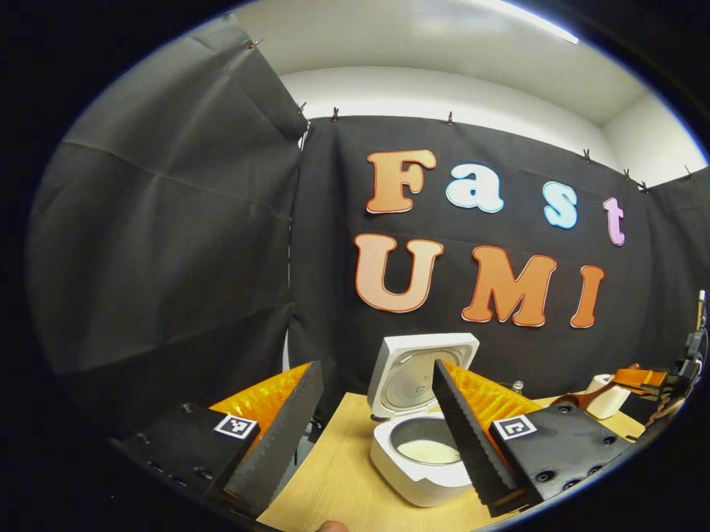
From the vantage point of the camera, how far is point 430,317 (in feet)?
2.729

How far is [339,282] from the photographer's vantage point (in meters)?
1.003

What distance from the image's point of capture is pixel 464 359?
1.460 ft

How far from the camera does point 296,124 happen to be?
930 mm

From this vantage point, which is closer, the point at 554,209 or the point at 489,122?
the point at 554,209

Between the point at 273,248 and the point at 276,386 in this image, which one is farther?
the point at 273,248

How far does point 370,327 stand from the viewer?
916 millimetres

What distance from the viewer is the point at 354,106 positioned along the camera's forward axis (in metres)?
1.025

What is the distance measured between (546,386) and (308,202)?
1412mm

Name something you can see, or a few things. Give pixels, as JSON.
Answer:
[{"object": "rice cooker", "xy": [419, 462]}, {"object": "white chopstick holder", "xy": [609, 395]}]

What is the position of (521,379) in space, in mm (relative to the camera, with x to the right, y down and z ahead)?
(652, 524, 670)

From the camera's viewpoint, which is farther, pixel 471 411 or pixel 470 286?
pixel 470 286

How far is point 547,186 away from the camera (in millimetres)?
703

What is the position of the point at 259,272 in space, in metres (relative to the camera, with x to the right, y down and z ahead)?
(-0.342, 0.025, 0.795)

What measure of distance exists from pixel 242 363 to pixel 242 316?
184 millimetres

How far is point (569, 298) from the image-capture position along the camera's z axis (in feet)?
2.095

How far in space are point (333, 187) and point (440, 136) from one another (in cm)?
57.1

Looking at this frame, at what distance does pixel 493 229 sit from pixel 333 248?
0.661m
